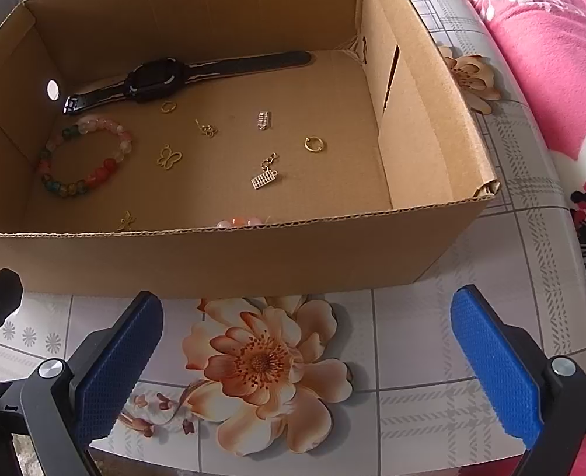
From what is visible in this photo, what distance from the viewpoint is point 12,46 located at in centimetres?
19.8

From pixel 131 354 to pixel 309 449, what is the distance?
134 mm

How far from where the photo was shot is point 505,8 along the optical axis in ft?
0.934

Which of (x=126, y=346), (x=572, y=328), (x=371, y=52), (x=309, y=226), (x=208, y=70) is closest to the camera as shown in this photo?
(x=126, y=346)

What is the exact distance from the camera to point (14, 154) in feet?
0.734

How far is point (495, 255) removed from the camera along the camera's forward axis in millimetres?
196

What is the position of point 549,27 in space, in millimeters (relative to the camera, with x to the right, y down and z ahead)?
(271, -211, 255)

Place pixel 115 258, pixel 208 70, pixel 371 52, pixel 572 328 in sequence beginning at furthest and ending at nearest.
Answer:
pixel 208 70 → pixel 371 52 → pixel 572 328 → pixel 115 258

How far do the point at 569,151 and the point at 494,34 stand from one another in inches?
6.67

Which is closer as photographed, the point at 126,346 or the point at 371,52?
the point at 126,346

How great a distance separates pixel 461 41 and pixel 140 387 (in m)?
0.374

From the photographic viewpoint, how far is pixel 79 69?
0.897 feet

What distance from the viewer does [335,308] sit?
0.206 meters

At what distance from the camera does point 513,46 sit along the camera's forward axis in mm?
271

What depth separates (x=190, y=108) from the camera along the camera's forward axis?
0.876 feet

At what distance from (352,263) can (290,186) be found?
100 mm

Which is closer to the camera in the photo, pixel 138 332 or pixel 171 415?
pixel 138 332

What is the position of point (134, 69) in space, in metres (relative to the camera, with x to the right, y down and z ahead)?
(-0.150, -0.152, 0.284)

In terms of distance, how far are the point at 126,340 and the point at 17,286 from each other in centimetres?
8.9

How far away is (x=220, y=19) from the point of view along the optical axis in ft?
0.814

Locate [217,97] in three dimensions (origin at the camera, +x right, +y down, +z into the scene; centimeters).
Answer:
(-6.2, -11.2, 27.0)

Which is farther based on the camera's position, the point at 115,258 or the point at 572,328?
the point at 572,328

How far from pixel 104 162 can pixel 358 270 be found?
0.204m
